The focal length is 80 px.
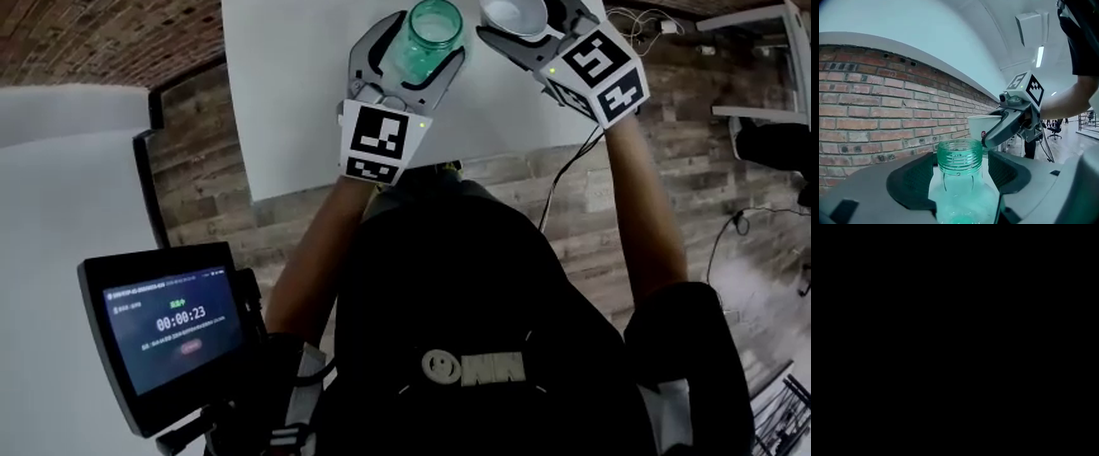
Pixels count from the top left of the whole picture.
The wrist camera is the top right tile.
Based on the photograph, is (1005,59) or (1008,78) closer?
(1005,59)

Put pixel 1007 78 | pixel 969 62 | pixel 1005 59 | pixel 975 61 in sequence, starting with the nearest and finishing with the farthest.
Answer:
pixel 969 62, pixel 975 61, pixel 1005 59, pixel 1007 78

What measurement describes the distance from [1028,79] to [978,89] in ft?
3.064

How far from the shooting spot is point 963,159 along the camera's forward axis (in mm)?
71

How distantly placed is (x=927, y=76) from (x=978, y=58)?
847 millimetres

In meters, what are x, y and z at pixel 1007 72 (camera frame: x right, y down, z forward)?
(2.224, -1.870, 3.068)

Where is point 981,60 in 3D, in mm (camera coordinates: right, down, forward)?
(349, -811, 1074)

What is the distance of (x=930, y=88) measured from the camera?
0.549m

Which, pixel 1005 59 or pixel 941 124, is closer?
pixel 941 124

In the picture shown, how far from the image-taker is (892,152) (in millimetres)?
308

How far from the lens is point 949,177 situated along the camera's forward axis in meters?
0.079

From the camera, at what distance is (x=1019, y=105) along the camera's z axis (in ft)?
0.455

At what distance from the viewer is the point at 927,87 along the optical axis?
20.90 inches

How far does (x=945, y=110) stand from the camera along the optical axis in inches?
24.78

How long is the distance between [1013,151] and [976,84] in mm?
2445

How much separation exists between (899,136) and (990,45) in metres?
2.834

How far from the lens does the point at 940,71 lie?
2.080 feet
